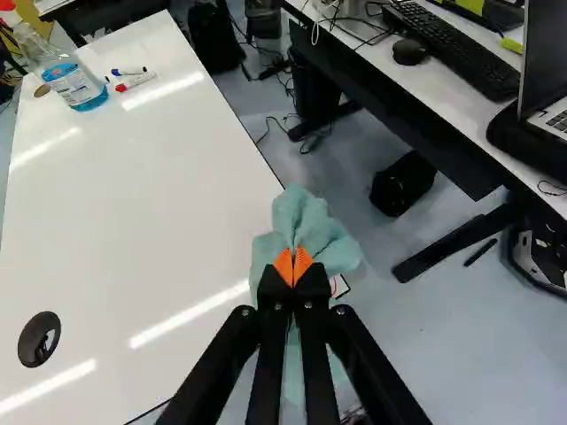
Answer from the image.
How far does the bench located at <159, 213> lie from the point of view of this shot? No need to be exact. About 41 cm.
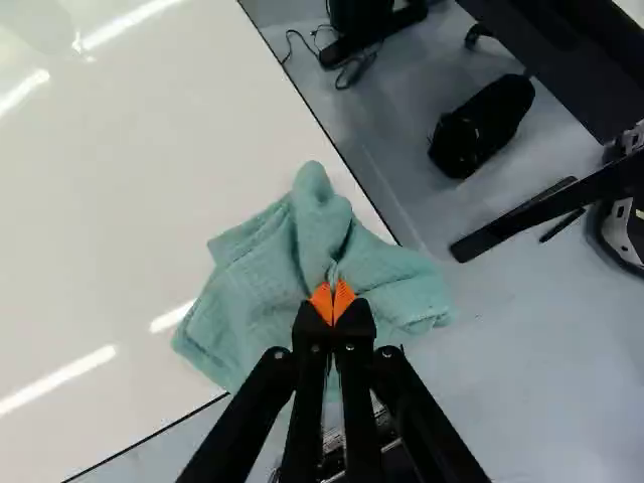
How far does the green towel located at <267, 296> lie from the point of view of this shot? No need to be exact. About 18 cm.
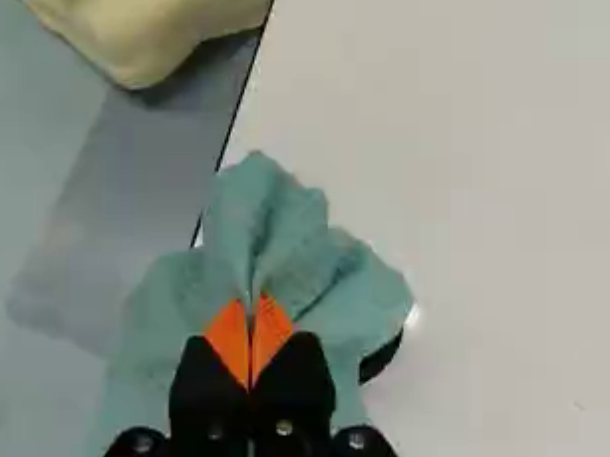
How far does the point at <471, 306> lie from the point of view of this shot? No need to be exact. About 28 cm.
